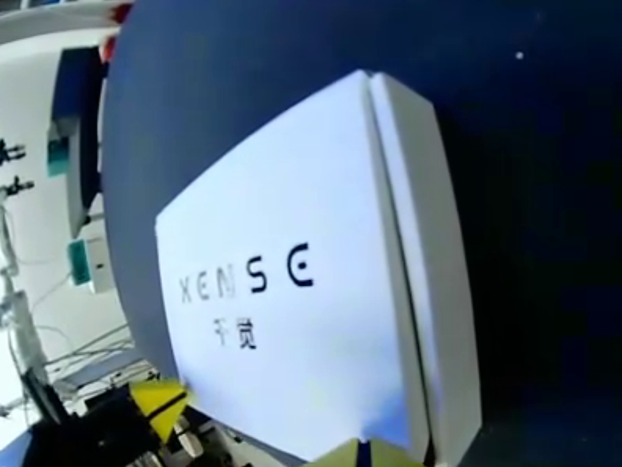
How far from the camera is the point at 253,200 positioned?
132mm

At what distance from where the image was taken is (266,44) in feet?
0.612

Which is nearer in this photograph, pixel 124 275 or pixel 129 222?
pixel 129 222

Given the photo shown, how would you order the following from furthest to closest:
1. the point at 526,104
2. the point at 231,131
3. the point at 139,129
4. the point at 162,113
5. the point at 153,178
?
the point at 139,129 → the point at 153,178 → the point at 162,113 → the point at 231,131 → the point at 526,104

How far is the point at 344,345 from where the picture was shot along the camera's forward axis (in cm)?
10.0

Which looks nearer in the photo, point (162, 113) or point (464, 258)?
point (464, 258)

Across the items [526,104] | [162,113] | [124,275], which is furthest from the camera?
[124,275]

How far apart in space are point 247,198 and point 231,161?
2.4 centimetres

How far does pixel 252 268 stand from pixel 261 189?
0.106 feet

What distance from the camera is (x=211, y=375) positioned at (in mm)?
174

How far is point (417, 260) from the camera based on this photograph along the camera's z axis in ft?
0.291

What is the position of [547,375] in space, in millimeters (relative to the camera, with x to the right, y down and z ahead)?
(89, 49, 92)

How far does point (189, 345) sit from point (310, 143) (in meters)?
0.151

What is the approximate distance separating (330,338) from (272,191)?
5.8cm

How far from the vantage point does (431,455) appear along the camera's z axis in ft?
0.281

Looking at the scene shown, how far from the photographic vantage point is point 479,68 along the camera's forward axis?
10.3 centimetres

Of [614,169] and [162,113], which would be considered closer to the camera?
[614,169]

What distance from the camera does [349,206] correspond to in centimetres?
9.7

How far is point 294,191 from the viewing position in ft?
0.374

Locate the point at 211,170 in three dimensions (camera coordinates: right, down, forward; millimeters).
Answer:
(-51, -33, 161)

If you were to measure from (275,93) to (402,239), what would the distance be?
0.136 meters

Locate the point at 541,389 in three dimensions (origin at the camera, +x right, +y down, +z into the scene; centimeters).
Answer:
(8.9, 5.6, 9.4)

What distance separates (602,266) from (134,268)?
1.778 feet
